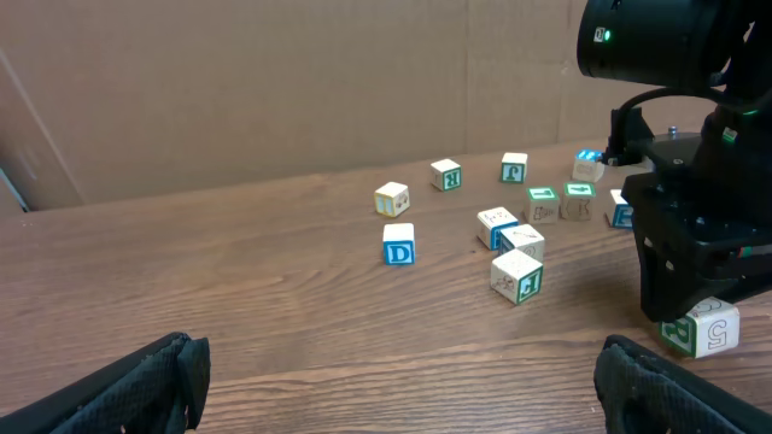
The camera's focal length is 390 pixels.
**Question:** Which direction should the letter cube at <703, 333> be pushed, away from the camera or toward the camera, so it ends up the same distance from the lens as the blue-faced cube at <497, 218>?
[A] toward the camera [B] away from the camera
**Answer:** [B]

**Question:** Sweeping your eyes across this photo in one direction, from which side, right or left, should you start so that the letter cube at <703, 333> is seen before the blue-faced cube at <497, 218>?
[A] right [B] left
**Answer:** [A]

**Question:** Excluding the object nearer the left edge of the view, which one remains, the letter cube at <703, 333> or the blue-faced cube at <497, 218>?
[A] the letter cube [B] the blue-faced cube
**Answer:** [A]

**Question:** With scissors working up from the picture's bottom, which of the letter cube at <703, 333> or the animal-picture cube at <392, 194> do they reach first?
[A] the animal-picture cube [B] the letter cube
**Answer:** [B]

